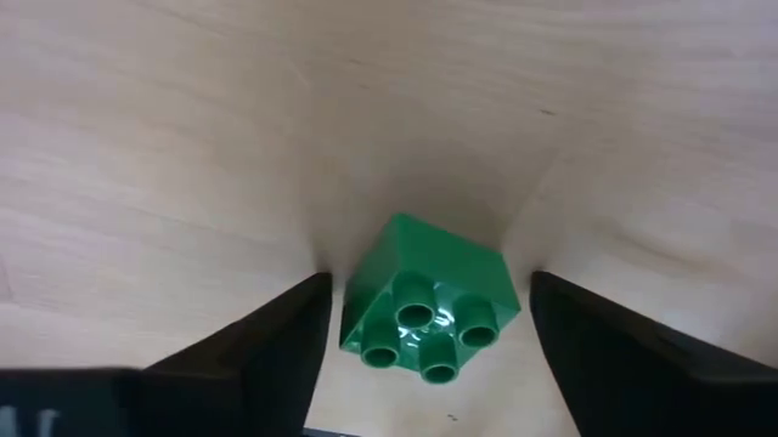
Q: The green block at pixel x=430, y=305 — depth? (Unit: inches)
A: 3.3 inches.
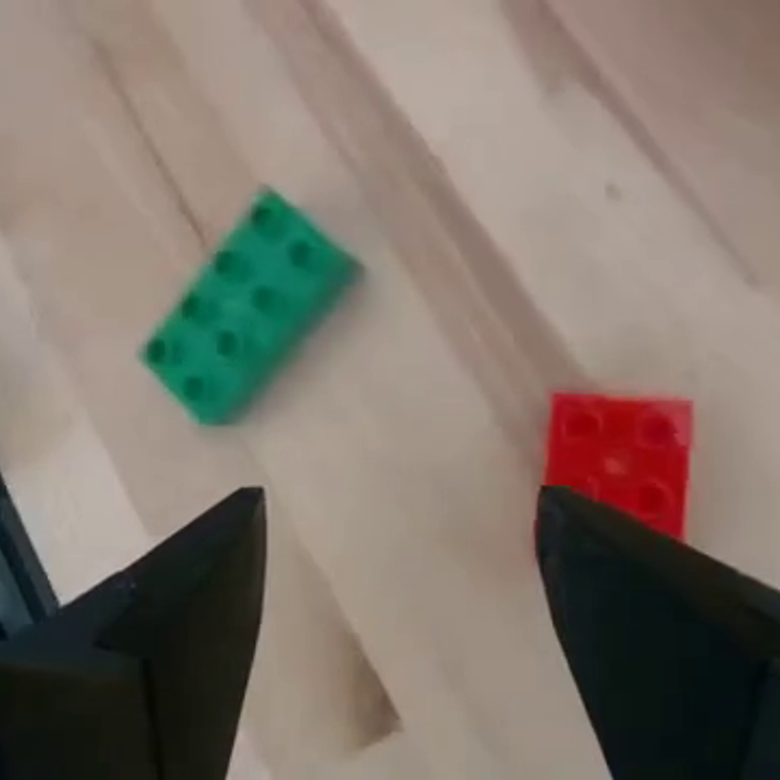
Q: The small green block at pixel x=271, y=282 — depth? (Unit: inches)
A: 7.8 inches.
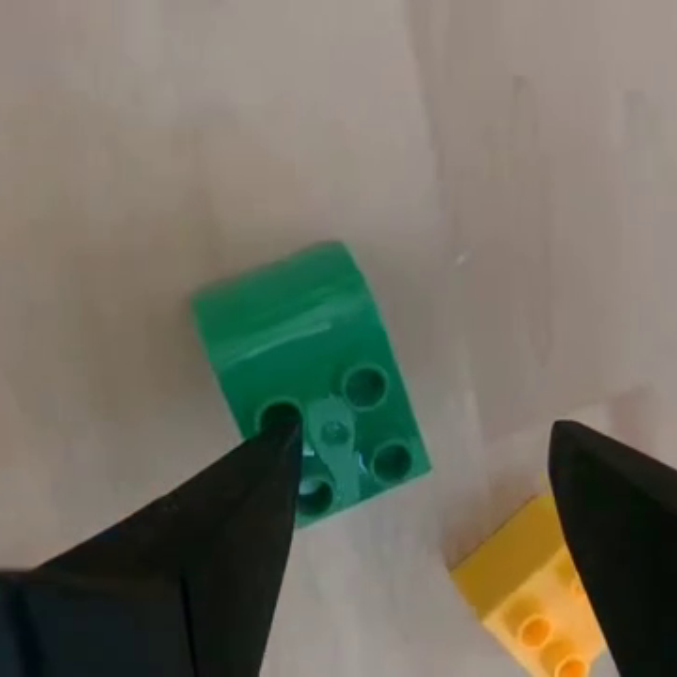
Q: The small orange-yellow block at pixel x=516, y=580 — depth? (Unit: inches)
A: 4.6 inches.
